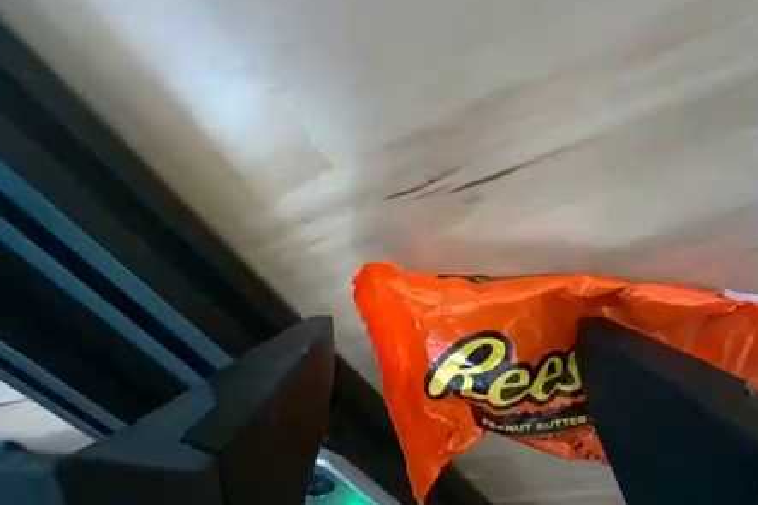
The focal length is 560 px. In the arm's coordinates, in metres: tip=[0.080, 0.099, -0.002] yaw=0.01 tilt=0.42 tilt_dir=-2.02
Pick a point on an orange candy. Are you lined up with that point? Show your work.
Orange candy: at (550, 382)
Going straight down, the gripper lands at: (465, 343)
Offset right in the picture ≈ 0.017 m
Offset up in the picture ≈ -0.003 m
Picture right, in the arm's axes = (cos(yaw), sin(yaw)) = (cos(0.01), sin(0.01)) = (1.000, 0.010)
Picture up, in the arm's axes = (-sin(yaw), cos(yaw)) = (-0.010, 1.000)
Move = offset right * picture right + offset up * picture up = 0.017 * (1.000, 0.010) + (-0.003) * (-0.010, 1.000) = (0.017, -0.003) m
Target = tip + move = (0.080, 0.099) + (0.017, -0.003) = (0.097, 0.096) m
Distance to move = sqrt(0.017^2 + (-0.003)^2) = 0.017 m
Lined up (within 0.02 m)? 0.017 < 0.02, so yes
